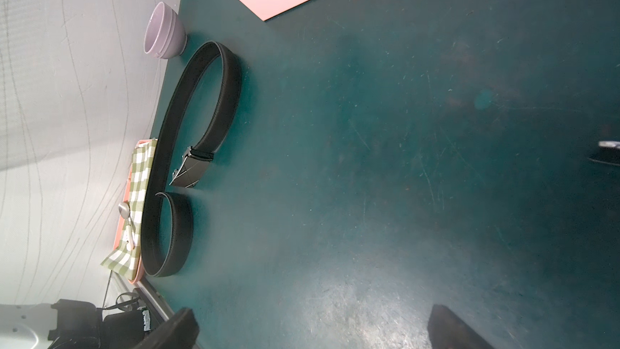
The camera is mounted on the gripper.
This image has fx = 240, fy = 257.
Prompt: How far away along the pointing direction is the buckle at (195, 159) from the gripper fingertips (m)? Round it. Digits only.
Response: 0.32

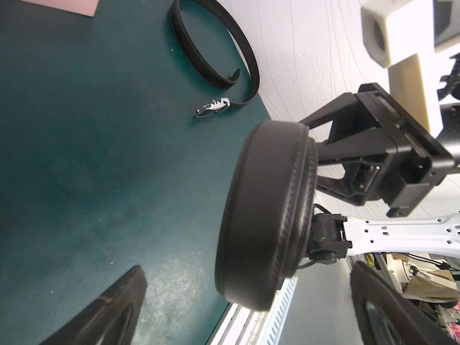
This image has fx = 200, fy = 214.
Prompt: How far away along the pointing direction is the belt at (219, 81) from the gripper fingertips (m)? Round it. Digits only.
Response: 0.43

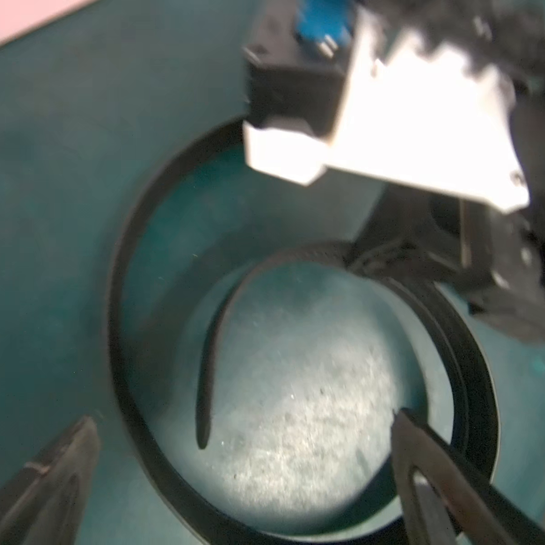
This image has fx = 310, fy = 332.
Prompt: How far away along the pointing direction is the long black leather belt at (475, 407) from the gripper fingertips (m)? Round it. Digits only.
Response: 0.07

